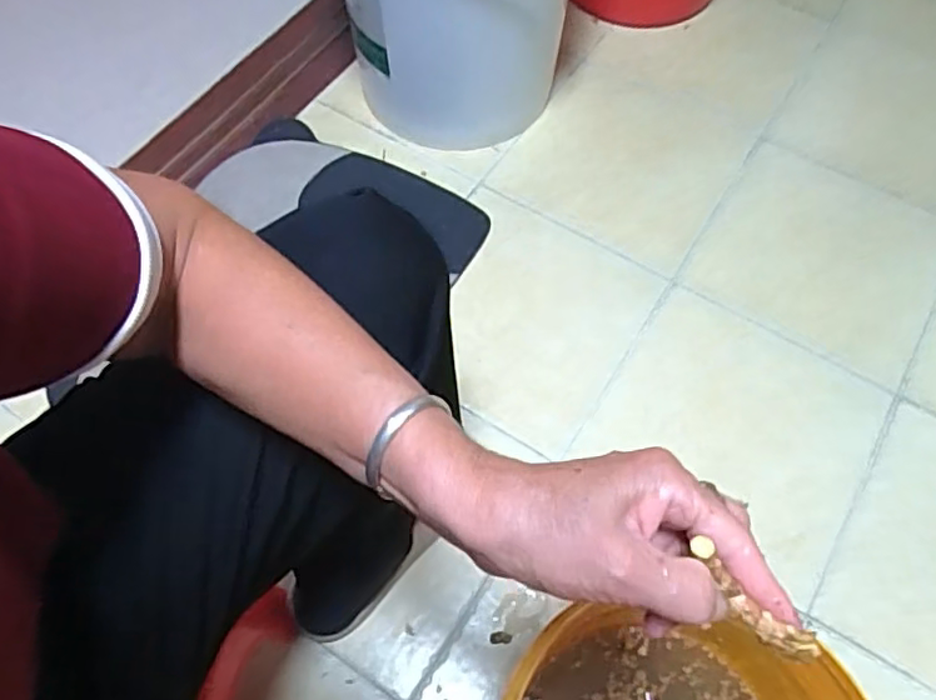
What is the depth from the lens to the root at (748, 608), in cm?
29.0
